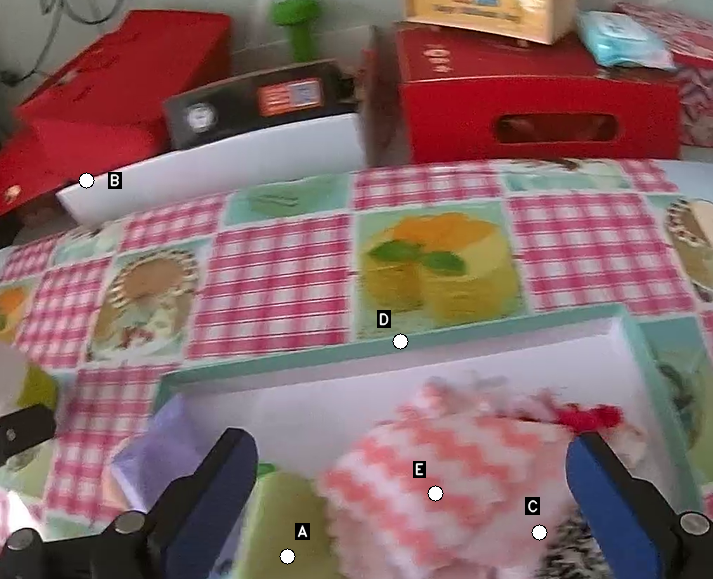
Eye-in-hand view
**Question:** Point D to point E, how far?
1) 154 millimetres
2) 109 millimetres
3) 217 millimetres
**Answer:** 2

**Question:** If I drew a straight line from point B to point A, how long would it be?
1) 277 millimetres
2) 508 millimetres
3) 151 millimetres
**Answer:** 2

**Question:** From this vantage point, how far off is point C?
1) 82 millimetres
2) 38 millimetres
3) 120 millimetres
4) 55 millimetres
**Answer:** 3

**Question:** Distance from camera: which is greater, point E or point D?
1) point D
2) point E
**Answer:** 1

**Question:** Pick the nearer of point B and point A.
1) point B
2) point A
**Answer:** 2

